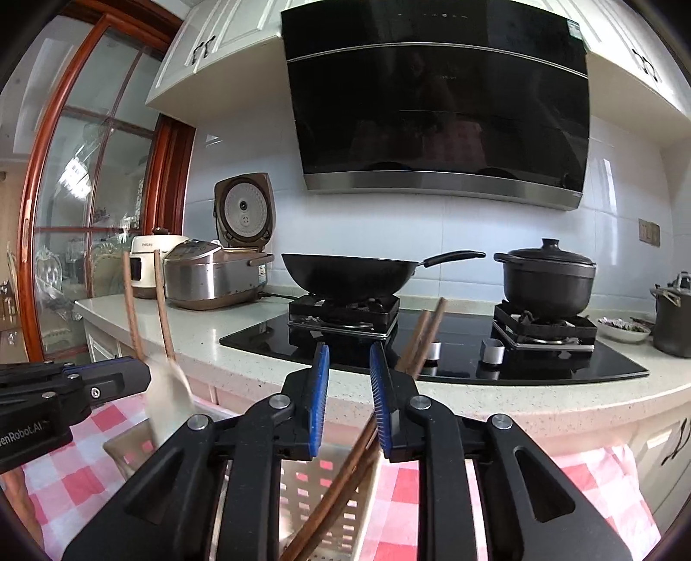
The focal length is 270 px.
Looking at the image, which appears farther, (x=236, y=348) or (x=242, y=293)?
(x=242, y=293)

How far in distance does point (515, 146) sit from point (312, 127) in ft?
1.969

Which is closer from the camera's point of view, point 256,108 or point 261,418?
point 261,418

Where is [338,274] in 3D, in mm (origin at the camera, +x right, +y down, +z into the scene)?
(-16, -21, 507)

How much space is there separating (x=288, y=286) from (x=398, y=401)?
3.033 ft

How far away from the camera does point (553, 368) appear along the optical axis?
329mm

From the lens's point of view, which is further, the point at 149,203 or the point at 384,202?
the point at 149,203

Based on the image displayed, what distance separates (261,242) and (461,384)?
79.4 centimetres

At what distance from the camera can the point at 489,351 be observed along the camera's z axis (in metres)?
0.346

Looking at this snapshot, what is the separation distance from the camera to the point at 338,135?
0.695m

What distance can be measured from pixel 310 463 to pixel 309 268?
418 millimetres

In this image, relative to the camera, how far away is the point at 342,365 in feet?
1.253

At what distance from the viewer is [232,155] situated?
1012mm

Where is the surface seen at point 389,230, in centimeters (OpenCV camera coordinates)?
(14.1, -18.2, 85.7)

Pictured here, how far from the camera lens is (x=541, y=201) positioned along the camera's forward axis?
0.628 metres

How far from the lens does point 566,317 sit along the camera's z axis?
405 millimetres

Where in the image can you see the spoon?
(170, 401)

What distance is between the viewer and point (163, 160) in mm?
1010
